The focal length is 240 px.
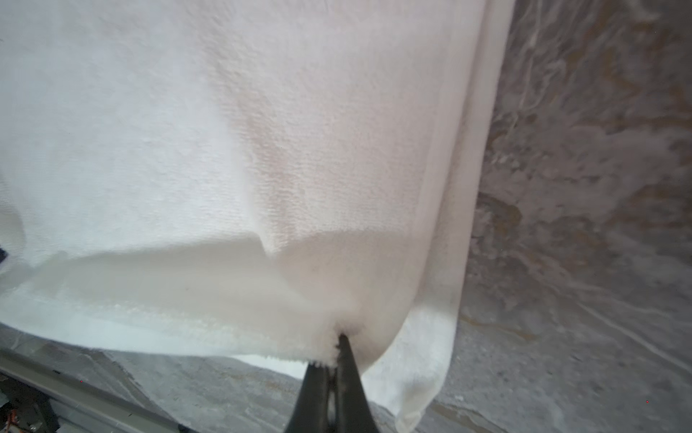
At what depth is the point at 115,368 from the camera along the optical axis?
219 mm

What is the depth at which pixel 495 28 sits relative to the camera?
7.9cm

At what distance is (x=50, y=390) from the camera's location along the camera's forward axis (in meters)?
0.285

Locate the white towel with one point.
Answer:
[262,131]

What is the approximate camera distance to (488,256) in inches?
3.87

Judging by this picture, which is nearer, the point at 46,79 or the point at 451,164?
the point at 451,164

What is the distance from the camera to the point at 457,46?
0.081m

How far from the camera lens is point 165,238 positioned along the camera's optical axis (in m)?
0.125

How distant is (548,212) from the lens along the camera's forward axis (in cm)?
8.8

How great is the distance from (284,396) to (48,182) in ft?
0.620

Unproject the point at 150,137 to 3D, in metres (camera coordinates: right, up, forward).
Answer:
(-0.083, 0.032, 0.111)

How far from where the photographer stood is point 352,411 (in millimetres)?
61

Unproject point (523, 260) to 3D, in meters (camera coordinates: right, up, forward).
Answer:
(0.076, -0.018, 0.095)

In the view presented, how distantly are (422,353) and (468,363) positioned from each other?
0.073ft

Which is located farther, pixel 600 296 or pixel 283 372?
pixel 283 372

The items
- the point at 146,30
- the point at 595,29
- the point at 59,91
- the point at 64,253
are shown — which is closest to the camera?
the point at 595,29

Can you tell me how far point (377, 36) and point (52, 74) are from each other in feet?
0.523

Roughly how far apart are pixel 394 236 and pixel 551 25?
81mm
